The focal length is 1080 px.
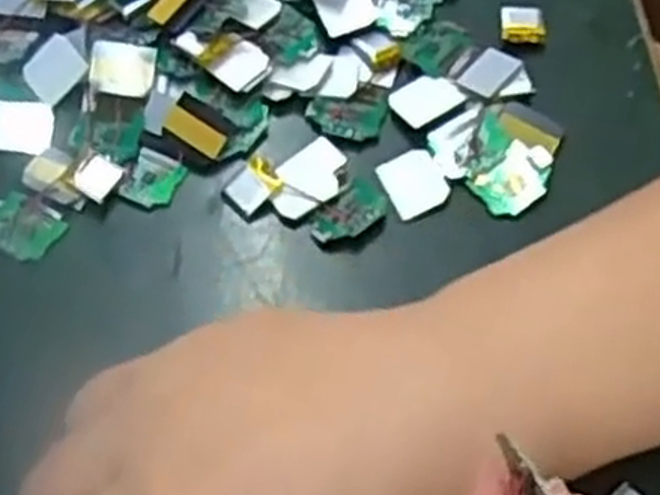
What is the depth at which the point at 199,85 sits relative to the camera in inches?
14.22

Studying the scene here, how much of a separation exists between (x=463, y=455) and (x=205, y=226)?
5.14 inches

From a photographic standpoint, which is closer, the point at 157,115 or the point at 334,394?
the point at 334,394

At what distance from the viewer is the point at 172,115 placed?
1.177ft

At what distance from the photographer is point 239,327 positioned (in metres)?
0.283

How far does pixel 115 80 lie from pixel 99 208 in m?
0.046

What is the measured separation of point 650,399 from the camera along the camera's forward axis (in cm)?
26.8

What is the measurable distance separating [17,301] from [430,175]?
139 mm

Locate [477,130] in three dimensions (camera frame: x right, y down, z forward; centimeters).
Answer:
(4.9, -3.9, 36.1)

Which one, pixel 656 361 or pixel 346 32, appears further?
pixel 346 32

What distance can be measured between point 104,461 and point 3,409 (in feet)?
0.248

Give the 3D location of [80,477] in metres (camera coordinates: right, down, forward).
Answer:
(-0.063, 0.058, 0.268)

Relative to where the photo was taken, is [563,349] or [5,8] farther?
[5,8]

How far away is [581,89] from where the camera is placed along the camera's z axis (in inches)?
14.73

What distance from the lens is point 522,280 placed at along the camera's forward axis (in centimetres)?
27.4

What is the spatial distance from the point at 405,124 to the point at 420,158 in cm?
1.4

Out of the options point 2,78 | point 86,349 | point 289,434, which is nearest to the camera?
point 289,434

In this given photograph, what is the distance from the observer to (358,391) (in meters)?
0.256

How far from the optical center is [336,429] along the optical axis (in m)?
0.251

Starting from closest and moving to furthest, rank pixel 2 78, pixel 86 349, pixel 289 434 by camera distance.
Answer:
pixel 289 434 < pixel 86 349 < pixel 2 78

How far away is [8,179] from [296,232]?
9.7 cm

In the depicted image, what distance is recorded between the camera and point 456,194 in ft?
1.163

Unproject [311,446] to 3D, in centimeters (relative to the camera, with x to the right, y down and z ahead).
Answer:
(-0.4, 4.6, 25.0)
